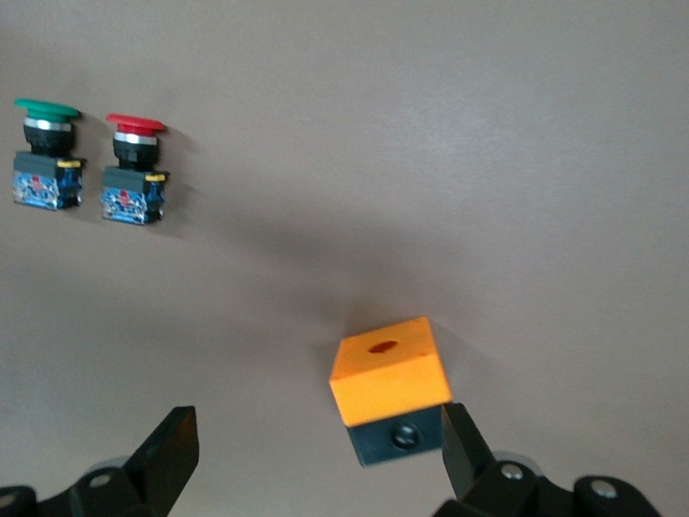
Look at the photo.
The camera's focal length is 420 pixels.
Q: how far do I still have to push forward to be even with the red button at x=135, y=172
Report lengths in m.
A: Looks like 0.152 m.
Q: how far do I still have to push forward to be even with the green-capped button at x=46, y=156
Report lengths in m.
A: Looks like 0.160 m.
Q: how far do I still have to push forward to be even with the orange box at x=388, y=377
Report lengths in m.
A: Looks like 0.096 m.
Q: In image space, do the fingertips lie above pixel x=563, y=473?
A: Yes.
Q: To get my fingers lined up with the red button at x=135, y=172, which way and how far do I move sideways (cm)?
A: 14.2 cm left, approximately.
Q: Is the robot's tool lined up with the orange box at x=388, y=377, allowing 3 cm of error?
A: No.
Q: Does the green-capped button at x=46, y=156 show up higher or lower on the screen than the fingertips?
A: The green-capped button at x=46, y=156 is higher in the image.
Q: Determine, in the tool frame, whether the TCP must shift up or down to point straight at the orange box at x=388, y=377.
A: For pointing at the orange box at x=388, y=377, the required vertical shift in the gripper's frame is down.
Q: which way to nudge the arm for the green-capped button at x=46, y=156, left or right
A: Left!
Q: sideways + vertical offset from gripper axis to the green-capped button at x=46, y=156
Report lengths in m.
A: The gripper should go 0.211 m left and 0.119 m up.
